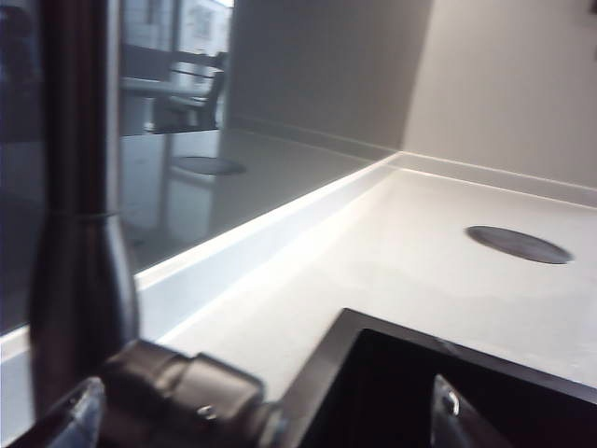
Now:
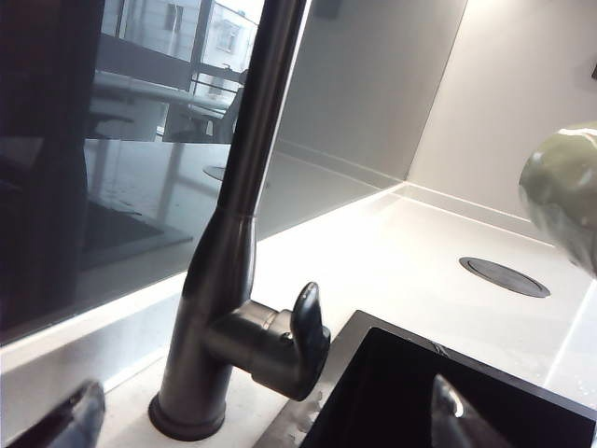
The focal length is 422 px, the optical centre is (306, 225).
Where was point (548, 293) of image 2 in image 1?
[572, 257]
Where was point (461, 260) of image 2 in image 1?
[467, 231]
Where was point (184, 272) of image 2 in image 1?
hidden
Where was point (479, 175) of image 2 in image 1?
[481, 135]
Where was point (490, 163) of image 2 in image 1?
[491, 121]
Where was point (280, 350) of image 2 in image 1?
[173, 423]
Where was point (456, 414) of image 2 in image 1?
on the gripper
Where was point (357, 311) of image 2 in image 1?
[345, 309]
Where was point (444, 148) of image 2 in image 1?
[439, 110]
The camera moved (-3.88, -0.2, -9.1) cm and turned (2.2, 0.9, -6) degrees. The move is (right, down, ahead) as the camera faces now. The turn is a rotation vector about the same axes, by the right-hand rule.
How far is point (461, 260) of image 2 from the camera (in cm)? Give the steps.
Match in image 1: (467, 231)
Lens distortion: small
Corrected for the turn = (467, 231) rotated by (-2.2, -0.9, 6) degrees = (457, 264)
Disparity in x = 457 - 461 = -4 px, too small to triangulate
Depth by eye ~ 84.0 cm
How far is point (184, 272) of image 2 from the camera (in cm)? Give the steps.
Match in image 1: hidden, so can't triangulate
Depth by eye ~ 36.0 cm
